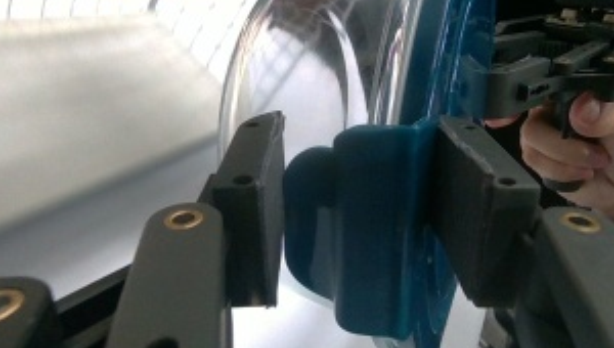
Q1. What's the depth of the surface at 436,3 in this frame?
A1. around 10.5 cm

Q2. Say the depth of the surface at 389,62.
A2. around 10.7 cm

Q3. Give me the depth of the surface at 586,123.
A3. around 22.7 cm

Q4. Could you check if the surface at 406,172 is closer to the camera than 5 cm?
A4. no

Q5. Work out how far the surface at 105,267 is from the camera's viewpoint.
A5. around 27.4 cm

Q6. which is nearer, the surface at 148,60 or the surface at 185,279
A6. the surface at 185,279

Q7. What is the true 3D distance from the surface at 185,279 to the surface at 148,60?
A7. around 37.0 cm

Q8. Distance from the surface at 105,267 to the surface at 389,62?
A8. around 23.4 cm

